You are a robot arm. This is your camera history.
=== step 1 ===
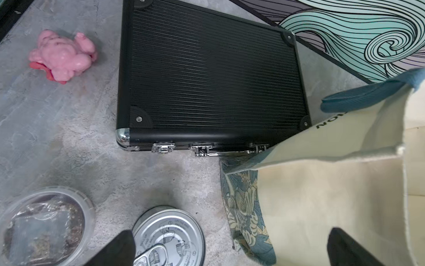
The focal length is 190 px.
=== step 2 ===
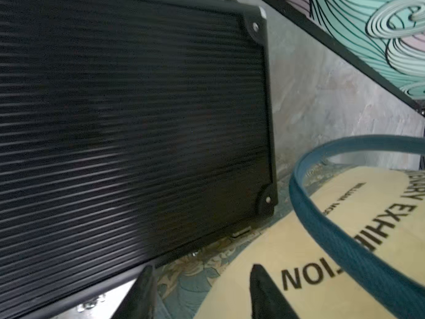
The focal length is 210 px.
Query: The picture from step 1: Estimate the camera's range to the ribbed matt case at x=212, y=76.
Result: 27.5 cm.
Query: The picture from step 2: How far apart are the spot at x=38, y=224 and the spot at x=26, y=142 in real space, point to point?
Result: 4.7 cm.
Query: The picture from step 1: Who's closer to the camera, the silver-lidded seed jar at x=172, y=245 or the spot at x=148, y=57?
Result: The silver-lidded seed jar at x=172, y=245.
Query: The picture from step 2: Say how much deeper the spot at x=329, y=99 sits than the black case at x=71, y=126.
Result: 24.9 cm.
